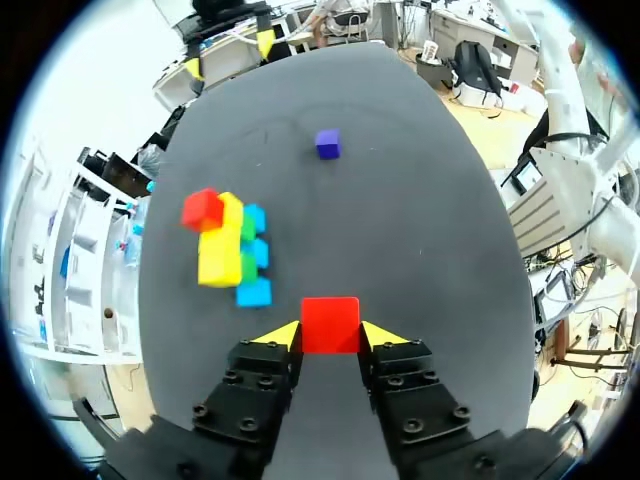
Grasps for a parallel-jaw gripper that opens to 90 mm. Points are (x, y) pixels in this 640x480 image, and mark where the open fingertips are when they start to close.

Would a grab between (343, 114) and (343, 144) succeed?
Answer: No

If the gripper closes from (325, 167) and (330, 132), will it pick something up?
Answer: Yes

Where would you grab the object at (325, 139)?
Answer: [[313, 149], [348, 147]]

